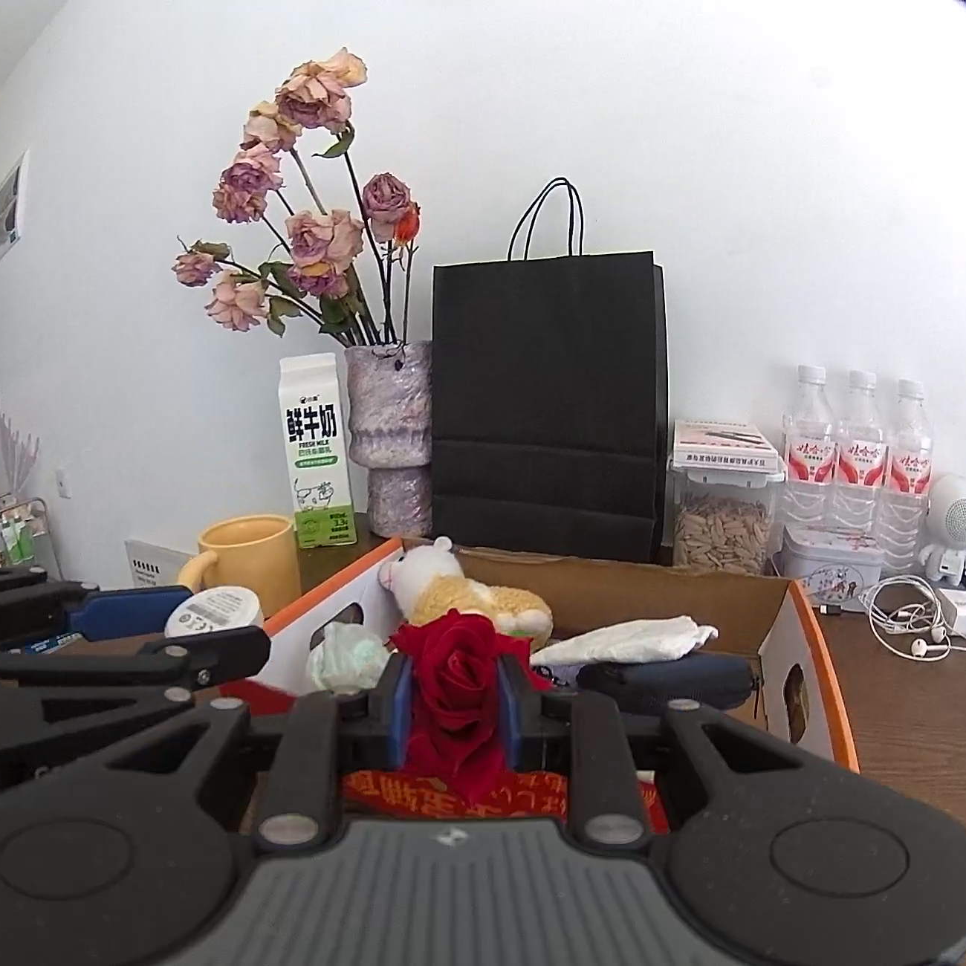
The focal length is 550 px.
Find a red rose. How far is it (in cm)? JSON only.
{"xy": [455, 652], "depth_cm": 13.8}
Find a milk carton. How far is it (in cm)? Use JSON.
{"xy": [310, 400], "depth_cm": 61.4}
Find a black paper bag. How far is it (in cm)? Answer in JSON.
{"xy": [550, 354], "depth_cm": 53.2}
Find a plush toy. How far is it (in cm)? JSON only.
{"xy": [430, 585], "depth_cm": 38.6}
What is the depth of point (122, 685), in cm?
11.0
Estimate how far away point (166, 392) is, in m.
0.994
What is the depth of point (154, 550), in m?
1.162
